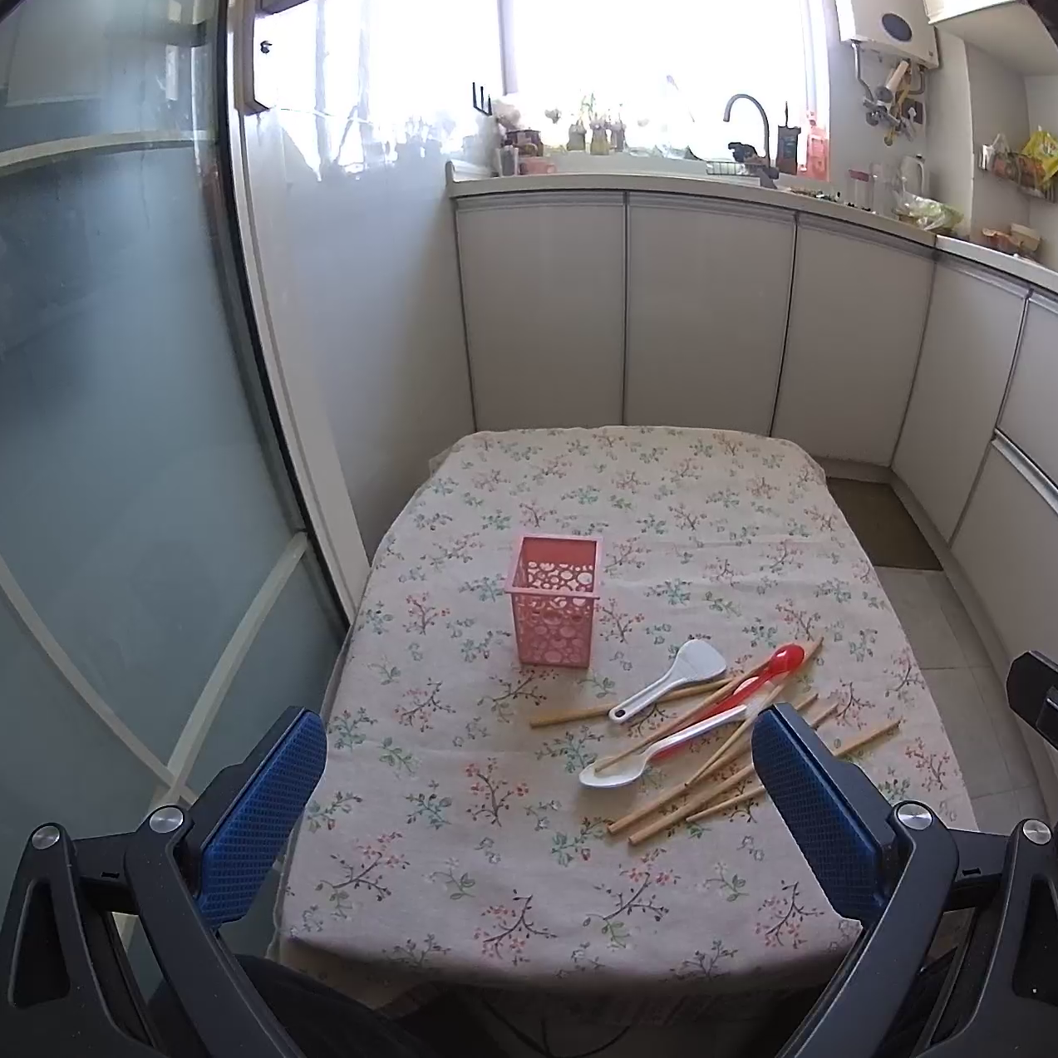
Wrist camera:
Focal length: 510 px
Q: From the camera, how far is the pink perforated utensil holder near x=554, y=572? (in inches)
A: 19.5 inches
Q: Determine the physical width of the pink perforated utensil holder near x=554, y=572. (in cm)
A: 7.0 centimetres
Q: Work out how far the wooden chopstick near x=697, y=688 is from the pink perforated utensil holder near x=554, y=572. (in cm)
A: 17.6 centimetres
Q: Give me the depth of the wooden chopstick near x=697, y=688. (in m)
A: 0.452 metres
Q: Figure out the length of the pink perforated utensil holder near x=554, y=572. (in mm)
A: 120 millimetres
